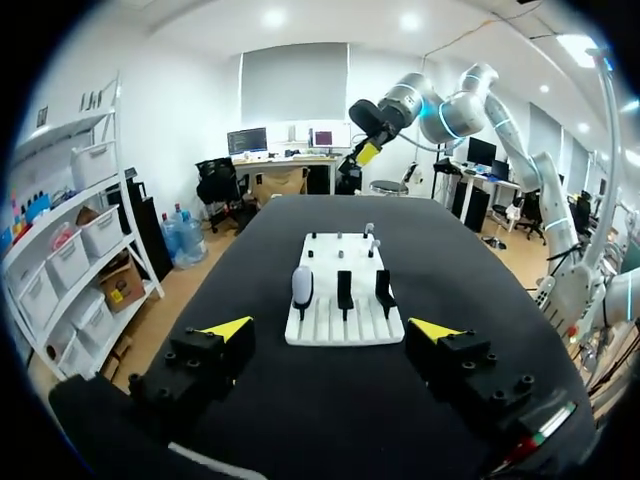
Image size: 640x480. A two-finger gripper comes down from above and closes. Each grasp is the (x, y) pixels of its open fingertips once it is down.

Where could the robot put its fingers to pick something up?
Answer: [[371, 295], [395, 296]]

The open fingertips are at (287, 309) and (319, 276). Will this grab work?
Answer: Yes

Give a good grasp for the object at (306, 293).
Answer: [[286, 291], [318, 295]]

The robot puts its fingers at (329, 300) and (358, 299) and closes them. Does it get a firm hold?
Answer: Yes

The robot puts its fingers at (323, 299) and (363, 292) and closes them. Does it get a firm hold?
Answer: Yes

